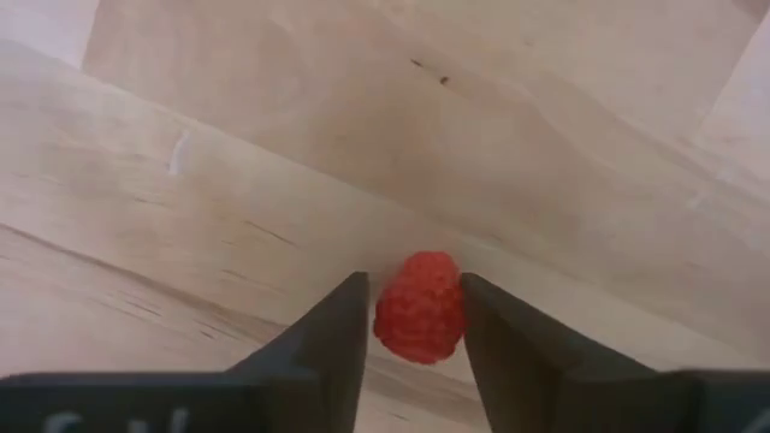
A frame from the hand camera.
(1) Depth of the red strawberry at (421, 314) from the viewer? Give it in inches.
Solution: Roughly 3.8 in
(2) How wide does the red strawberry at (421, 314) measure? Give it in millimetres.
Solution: Roughly 22 mm
